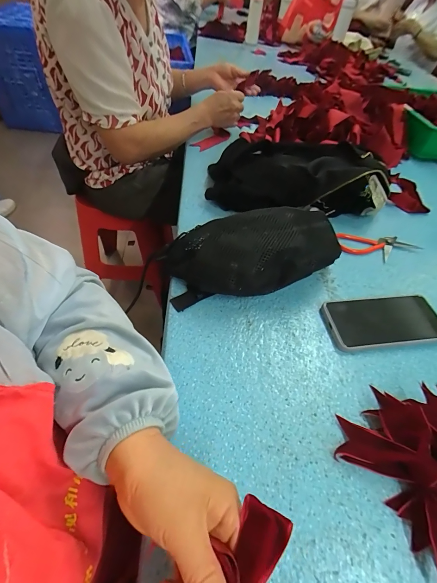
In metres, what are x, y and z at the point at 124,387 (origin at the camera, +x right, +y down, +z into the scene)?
(-0.078, 0.080, 0.238)

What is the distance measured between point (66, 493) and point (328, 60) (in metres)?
1.559

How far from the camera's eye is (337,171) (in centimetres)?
50.3

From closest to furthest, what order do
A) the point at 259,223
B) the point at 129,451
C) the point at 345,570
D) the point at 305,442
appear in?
the point at 129,451
the point at 345,570
the point at 305,442
the point at 259,223

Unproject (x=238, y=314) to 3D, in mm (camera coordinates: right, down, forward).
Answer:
(27, 33, 396)

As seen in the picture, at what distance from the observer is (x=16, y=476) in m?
0.188

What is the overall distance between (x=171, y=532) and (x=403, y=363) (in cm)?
33.3

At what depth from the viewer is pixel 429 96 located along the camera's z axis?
0.851 meters

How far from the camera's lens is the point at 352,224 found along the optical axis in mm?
544

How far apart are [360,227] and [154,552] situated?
1.811 feet

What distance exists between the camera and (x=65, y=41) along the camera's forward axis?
485mm

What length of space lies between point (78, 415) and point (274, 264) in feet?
0.869

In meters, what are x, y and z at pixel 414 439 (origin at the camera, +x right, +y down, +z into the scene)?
(0.194, 0.147, 0.282)

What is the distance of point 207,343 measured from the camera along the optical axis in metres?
0.365

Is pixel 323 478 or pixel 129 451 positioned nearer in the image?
pixel 129 451

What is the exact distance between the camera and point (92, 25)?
462mm

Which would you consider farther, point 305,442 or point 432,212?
point 432,212

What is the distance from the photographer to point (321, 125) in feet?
2.099

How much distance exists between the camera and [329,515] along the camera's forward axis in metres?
0.261

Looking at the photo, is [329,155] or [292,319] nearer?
[292,319]

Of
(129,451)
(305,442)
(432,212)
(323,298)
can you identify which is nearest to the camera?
(129,451)

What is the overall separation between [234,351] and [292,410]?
94mm

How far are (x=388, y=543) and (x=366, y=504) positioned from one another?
0.096 feet
